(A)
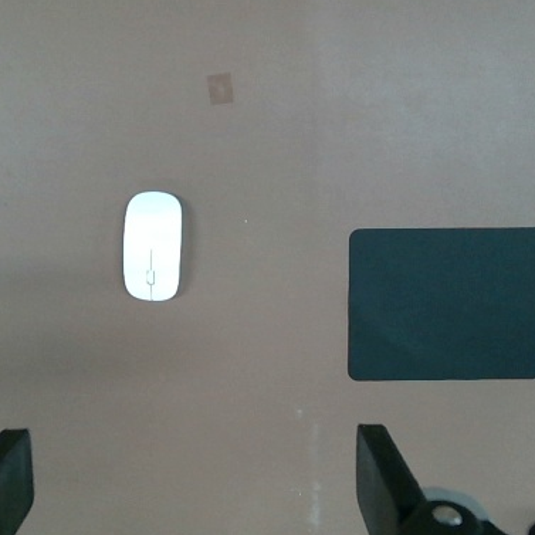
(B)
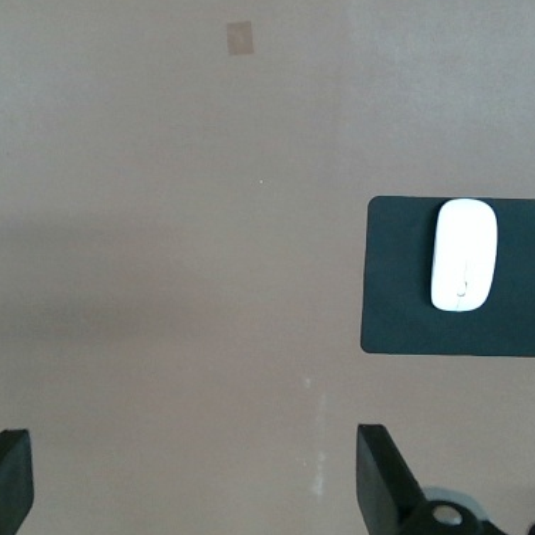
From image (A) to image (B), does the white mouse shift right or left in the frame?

right

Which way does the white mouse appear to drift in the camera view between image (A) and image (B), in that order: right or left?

right

